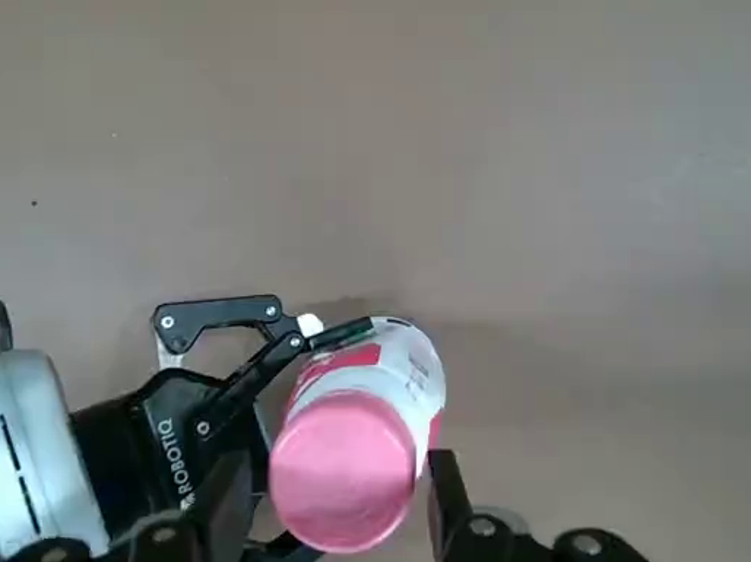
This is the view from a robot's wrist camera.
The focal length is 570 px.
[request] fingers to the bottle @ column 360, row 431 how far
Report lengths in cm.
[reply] 1.8 cm
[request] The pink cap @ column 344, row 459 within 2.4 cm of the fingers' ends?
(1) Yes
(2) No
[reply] 1
